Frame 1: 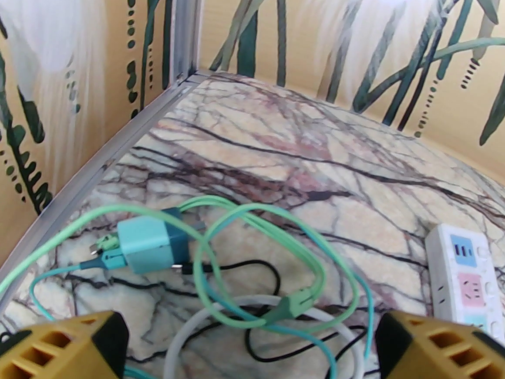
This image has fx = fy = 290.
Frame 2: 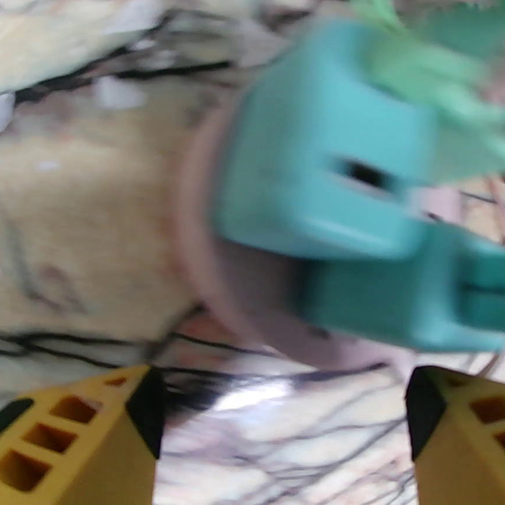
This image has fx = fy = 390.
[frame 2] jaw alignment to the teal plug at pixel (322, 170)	Right: 0.4 inches, up: 2.4 inches.
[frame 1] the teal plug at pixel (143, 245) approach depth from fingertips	3.0 inches.
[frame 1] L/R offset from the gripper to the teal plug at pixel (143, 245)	Left: 2.4 inches.
